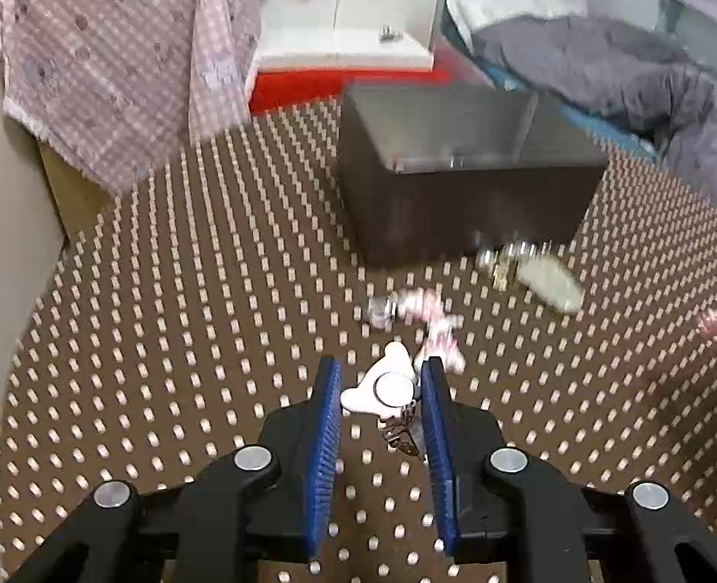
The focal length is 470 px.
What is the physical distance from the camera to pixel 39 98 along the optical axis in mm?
747

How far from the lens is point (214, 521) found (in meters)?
0.066

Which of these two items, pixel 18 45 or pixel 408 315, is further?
pixel 18 45

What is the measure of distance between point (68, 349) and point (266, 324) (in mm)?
101

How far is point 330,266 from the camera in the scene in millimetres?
252

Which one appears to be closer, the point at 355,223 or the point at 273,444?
the point at 273,444

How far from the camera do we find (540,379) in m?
0.214

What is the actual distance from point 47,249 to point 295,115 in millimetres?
944

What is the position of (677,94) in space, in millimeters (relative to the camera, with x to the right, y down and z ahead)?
(795, -481, 894)

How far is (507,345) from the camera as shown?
22.8 centimetres

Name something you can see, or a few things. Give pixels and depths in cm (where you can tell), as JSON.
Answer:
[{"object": "dotted brown table", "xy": [197, 334], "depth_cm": 21.3}, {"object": "white hair clip", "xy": [382, 392]}, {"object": "grey blanket", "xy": [667, 91], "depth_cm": 91.8}]

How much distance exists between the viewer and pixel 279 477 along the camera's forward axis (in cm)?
8.0

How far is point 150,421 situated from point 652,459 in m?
0.230

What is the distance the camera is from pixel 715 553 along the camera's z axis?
47mm

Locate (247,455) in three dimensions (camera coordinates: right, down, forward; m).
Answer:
(-0.021, 0.030, 0.082)

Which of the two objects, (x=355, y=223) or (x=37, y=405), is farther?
(x=355, y=223)

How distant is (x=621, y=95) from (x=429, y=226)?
44.89 inches

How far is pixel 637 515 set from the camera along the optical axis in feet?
0.200
